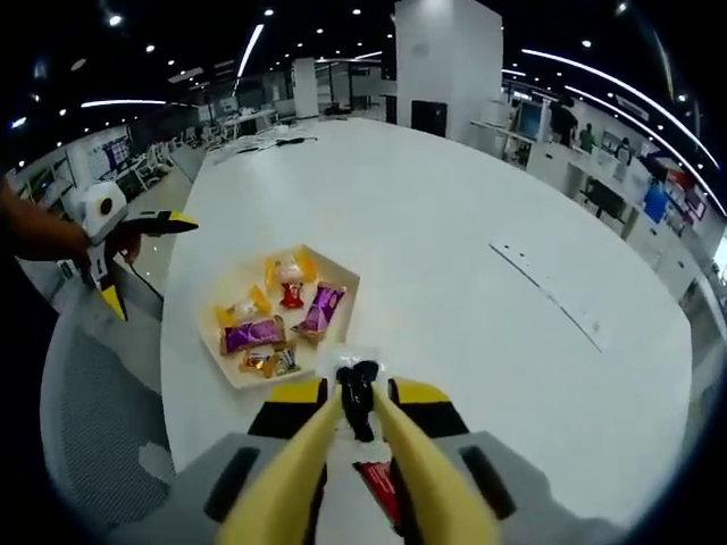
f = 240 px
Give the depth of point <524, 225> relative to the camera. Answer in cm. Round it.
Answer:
45 centimeters.
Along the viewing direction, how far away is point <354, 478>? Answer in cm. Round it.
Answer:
16 centimeters.
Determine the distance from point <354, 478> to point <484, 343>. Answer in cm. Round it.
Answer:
21 centimeters.
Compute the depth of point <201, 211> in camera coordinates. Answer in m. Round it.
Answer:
0.55 meters.
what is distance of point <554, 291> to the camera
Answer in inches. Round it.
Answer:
12 inches.
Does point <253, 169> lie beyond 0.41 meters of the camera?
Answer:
Yes.
